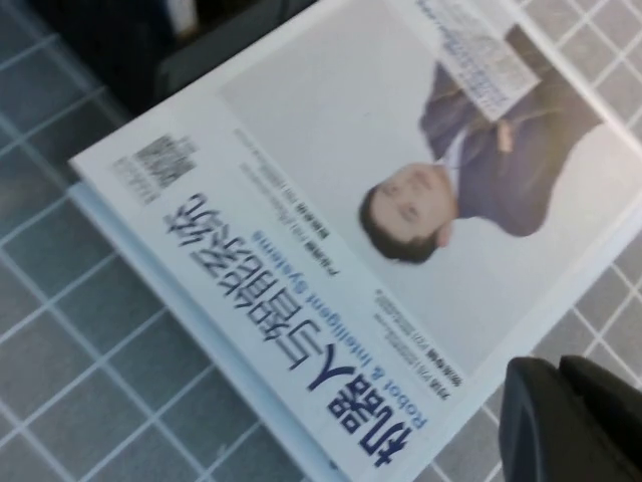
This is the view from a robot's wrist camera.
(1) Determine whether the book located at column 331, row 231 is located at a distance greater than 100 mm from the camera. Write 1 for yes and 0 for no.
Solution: 1
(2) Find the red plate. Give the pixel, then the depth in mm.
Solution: Not in this picture.
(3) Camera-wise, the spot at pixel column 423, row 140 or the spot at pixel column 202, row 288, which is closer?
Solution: The spot at pixel column 202, row 288.
